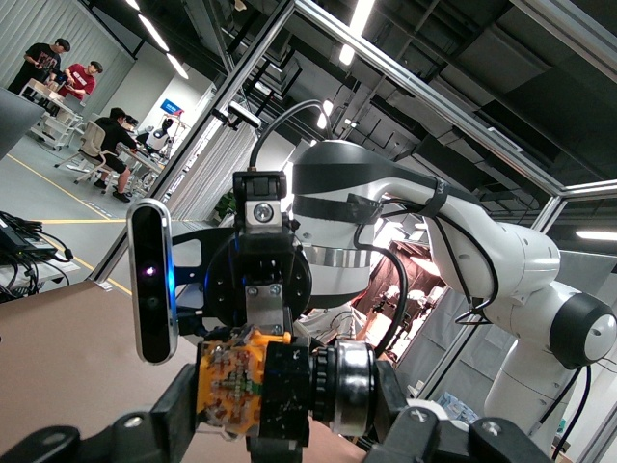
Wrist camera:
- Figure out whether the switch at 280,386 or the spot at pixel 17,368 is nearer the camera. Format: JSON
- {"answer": "switch at 280,386"}
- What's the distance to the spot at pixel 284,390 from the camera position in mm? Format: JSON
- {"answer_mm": 139}
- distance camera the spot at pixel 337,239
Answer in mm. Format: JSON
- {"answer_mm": 403}
